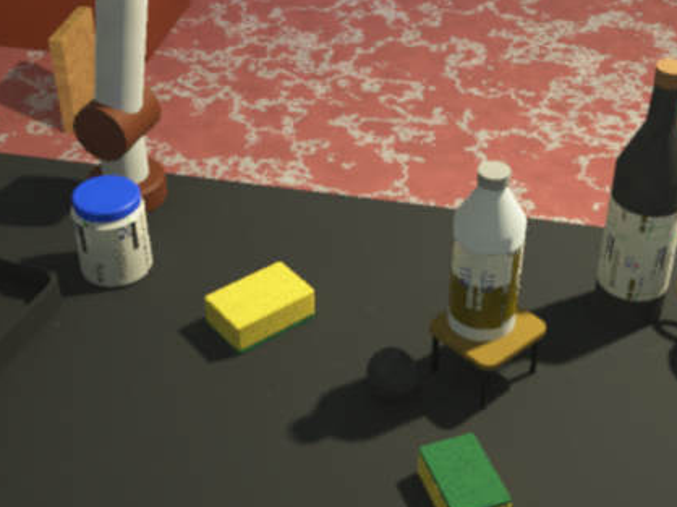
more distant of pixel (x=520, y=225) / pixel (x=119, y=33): pixel (x=119, y=33)
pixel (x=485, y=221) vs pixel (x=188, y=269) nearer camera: pixel (x=485, y=221)
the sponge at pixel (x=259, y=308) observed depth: 1.20 metres
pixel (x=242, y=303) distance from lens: 1.21 metres
